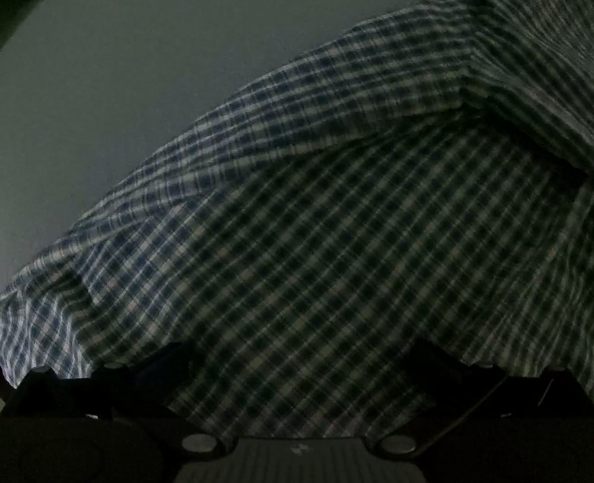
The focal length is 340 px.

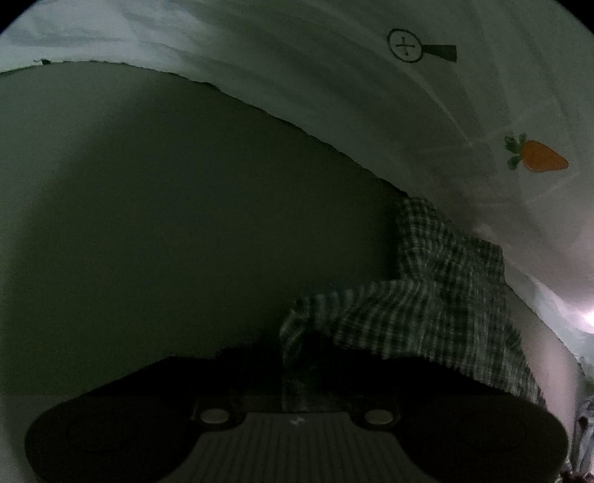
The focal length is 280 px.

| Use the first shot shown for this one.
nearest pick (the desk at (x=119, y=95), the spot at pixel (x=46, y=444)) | spot at pixel (x=46, y=444) |
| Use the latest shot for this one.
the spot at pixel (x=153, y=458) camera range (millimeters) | 42 |
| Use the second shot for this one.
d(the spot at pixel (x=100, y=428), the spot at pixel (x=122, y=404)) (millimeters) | 12 |
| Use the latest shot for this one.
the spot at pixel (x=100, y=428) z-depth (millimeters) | 47 |
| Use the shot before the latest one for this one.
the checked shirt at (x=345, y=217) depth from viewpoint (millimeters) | 140 |
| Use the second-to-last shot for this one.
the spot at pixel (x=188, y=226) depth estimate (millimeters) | 145 |
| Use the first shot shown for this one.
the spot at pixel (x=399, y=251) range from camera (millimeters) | 133 |
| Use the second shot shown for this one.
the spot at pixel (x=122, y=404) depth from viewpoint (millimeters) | 59 |
